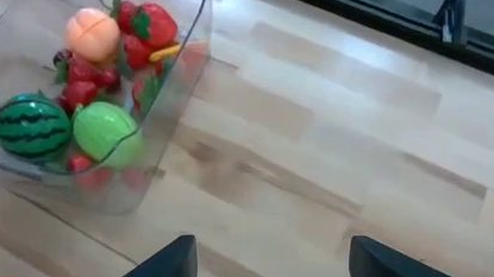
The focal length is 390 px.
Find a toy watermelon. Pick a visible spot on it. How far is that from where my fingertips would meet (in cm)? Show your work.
Where the fingertips would meet: pixel (285, 252), depth: about 10.9 cm
Toy watermelon: pixel (32, 125), depth: about 32.2 cm
Ahead = object depth - fingertip depth = 32.2 - 10.9 = 21.3 cm
Right of the fingertips: about -18.9 cm
Down from the fingertips: about -7.0 cm
Total distance = sqrt(ahead^2 + right^2 + down^2) = sqrt(21.3^2 + (-18.9)^2 + (-7.0)^2) = 29.3 cm
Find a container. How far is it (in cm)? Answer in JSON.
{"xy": [166, 115], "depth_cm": 37.4}
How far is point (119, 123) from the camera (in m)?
0.341
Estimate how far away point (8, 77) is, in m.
0.417
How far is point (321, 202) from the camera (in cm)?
35.8
